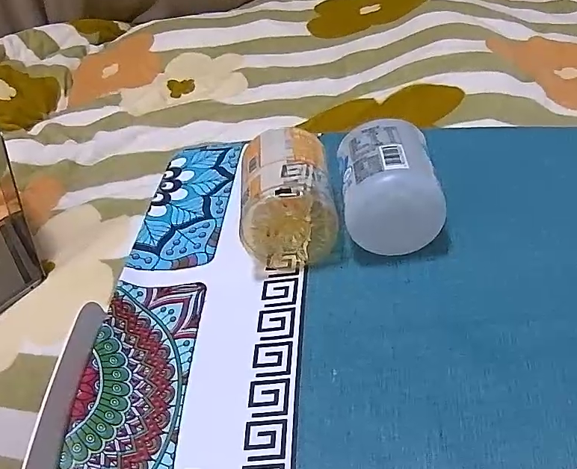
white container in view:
Yes
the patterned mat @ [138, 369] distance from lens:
0.311 meters
